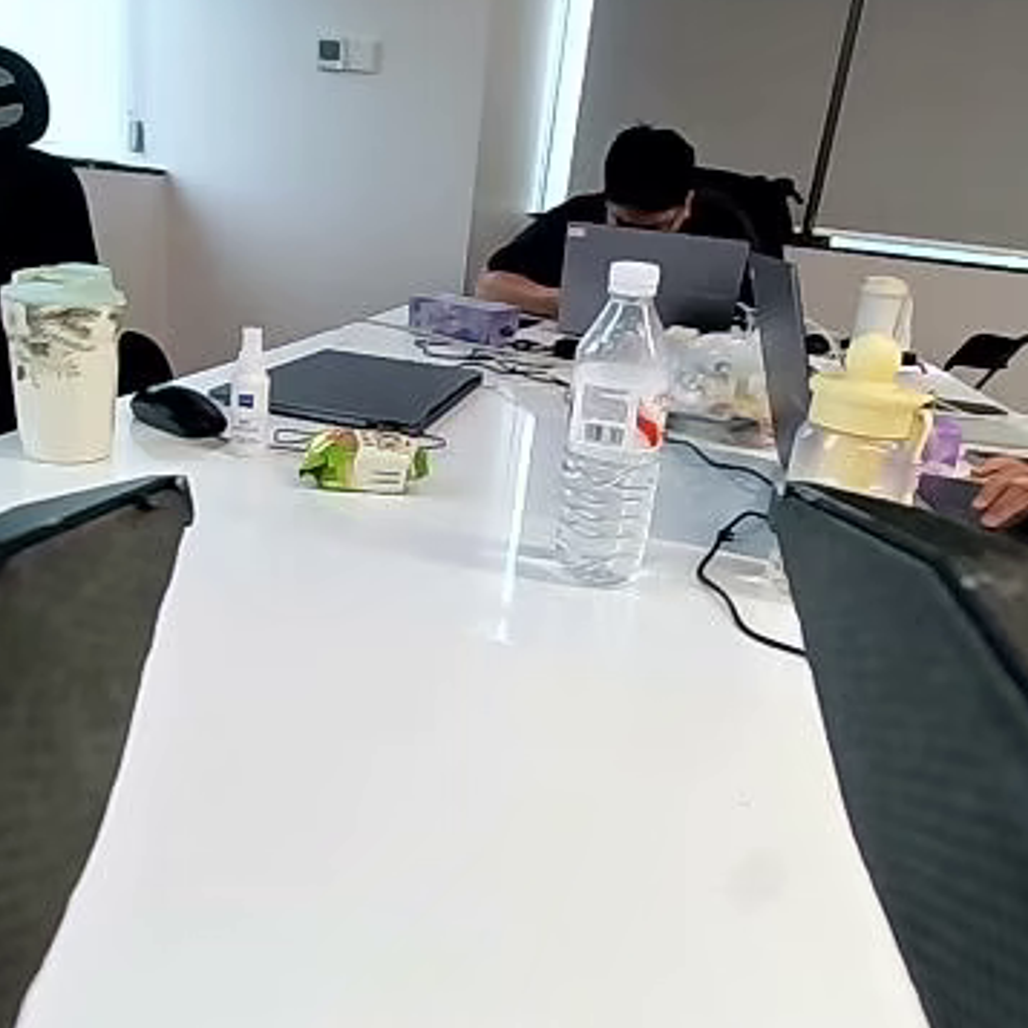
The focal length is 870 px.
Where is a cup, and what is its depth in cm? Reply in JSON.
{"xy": [61, 315], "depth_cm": 67.0}
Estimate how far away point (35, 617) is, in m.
0.070
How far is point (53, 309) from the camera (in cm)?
66.6
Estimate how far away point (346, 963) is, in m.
0.304
